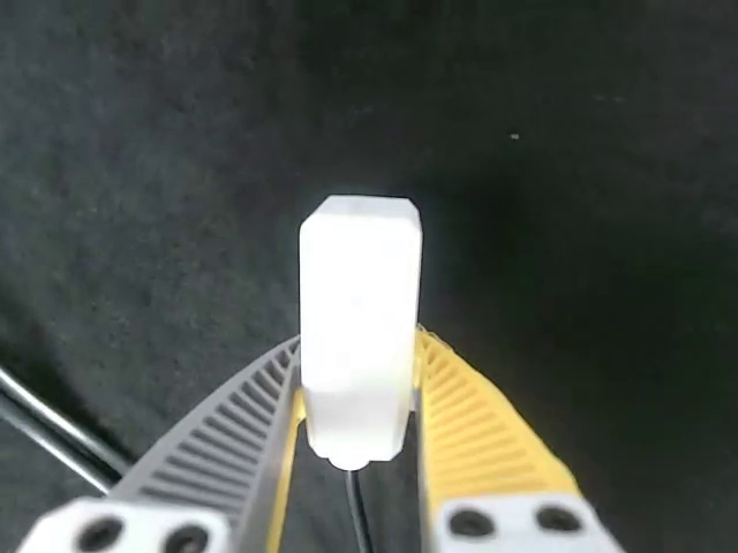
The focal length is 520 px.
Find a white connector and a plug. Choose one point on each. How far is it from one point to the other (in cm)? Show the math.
White connector: at (359, 311), depth ≈ 10.1 cm
Plug: at (359, 277), depth ≈ 9.8 cm
Offset in the image plane ≈ 0.7 cm
Depth offset = 10.1 - 9.8 = 0.3 cm
Distance = √(offset in the image plane² + depth offset²) = √(0.7² + 0.3²) = 0.8 cm
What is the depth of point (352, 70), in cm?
12.5
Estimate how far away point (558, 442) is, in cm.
14.3
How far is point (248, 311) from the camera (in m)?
0.141
